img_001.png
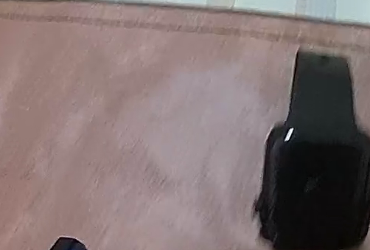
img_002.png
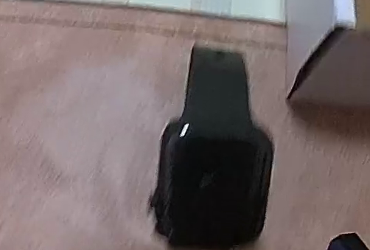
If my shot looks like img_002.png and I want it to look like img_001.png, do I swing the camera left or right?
left
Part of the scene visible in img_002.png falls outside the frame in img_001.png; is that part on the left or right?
right
